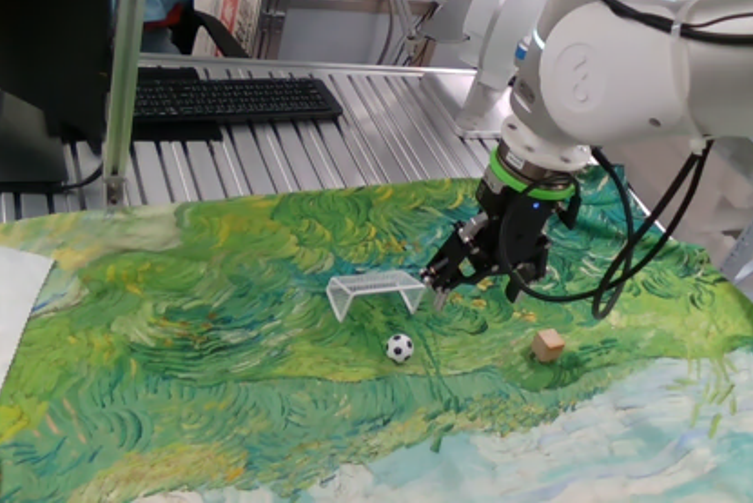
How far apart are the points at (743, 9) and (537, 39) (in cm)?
27.3
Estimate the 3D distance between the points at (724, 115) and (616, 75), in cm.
7.4
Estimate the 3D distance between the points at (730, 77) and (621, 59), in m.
0.074
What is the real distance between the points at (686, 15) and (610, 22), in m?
0.050
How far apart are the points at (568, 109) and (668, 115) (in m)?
0.074
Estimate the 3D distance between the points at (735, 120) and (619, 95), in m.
0.075
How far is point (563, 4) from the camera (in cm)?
69.2
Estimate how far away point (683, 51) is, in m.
0.495
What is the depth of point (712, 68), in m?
0.481
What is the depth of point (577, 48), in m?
0.551
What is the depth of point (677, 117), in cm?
51.2
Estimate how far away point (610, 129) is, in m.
0.547
